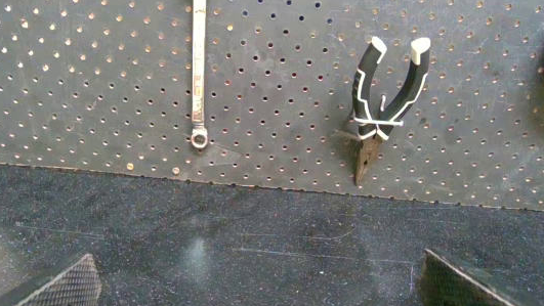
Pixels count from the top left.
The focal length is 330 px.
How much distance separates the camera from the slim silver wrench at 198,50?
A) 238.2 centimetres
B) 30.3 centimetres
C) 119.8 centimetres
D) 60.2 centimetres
B) 30.3 centimetres
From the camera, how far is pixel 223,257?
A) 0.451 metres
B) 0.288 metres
B) 0.288 metres
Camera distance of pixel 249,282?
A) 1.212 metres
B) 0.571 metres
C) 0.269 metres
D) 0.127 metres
C) 0.269 metres
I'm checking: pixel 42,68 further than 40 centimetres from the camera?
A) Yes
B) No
B) No
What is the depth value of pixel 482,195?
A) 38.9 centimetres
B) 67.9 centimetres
A) 38.9 centimetres
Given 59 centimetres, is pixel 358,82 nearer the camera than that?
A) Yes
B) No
A) Yes
